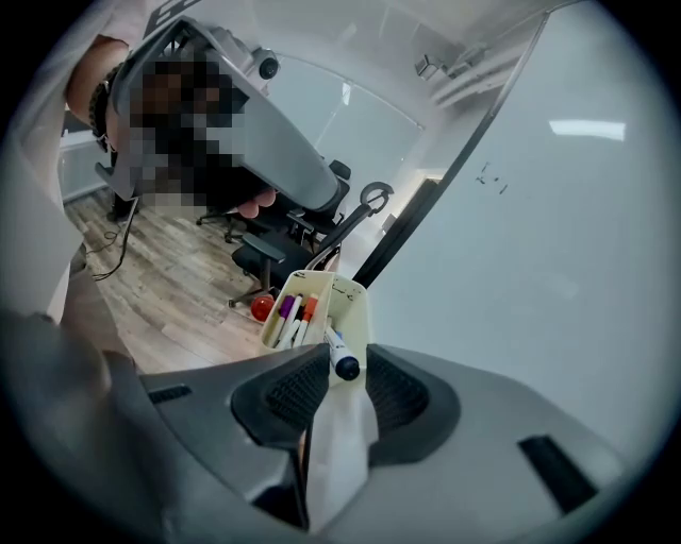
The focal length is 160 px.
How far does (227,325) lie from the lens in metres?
0.929

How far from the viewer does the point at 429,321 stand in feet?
0.359

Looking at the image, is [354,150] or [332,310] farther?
[354,150]

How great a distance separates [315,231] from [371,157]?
1345 millimetres

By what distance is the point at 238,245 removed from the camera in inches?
60.21

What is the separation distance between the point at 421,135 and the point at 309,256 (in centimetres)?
235.1

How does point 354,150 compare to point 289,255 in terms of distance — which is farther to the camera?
point 354,150

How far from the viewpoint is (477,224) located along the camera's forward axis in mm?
102

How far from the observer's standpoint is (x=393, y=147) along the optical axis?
190.4 cm

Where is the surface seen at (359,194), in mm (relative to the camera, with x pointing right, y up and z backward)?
(235, 1110, -2287)

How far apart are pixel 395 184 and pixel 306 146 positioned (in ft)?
8.410

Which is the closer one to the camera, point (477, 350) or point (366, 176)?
point (477, 350)

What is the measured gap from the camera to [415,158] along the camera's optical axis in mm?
1967

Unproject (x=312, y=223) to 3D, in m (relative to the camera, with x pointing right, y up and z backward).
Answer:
(-0.376, 0.543, -1.879)

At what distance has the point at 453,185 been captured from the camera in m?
0.144

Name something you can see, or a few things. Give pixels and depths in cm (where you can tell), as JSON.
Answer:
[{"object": "blue-capped marker", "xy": [341, 358]}, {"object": "tray", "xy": [351, 305], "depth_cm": 23.5}, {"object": "red ball", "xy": [263, 309], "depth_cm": 17.4}]

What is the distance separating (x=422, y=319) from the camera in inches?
4.57
